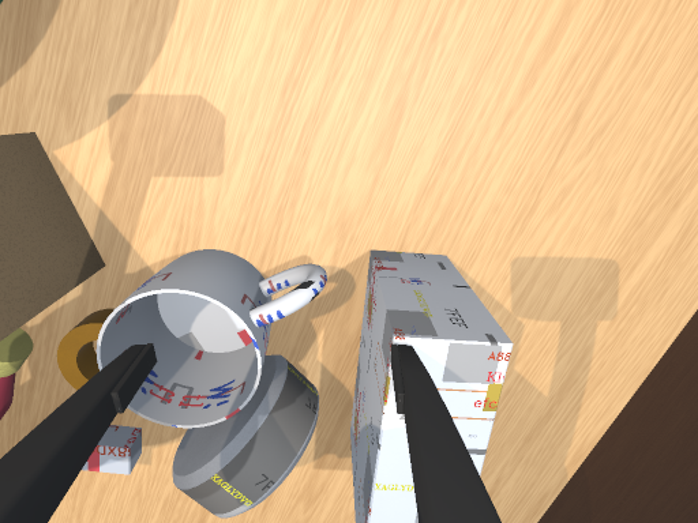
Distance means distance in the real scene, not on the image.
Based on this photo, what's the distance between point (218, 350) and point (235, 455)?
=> Roughly 8.5 cm.
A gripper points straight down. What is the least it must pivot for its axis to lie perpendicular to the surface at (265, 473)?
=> Roughly 23°.
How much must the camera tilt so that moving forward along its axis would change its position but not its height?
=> Roughly 70°.
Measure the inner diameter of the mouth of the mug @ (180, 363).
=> Roughly 7.3 cm.
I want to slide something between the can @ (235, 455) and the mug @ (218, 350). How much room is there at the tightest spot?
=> Roughly 0.4 cm.
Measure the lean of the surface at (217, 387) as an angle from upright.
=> Roughly 2°.
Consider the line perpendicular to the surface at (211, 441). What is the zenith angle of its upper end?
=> Roughly 90°.
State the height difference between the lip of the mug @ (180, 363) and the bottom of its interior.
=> Roughly 6.3 cm.
